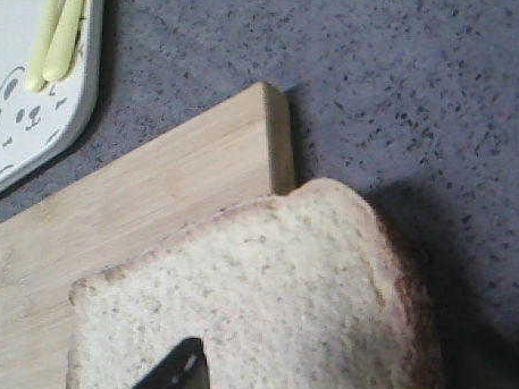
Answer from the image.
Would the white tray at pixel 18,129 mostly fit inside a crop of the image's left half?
yes
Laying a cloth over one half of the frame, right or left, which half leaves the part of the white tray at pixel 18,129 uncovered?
right
